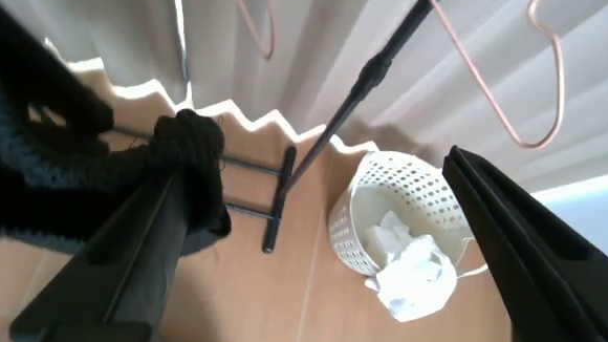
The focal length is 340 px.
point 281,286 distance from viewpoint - 117.4 cm
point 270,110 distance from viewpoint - 128.0 cm
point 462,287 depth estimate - 134.9 cm
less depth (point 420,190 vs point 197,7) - point 197,7
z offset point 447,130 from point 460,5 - 43.2 cm
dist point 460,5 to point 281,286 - 96.0 cm
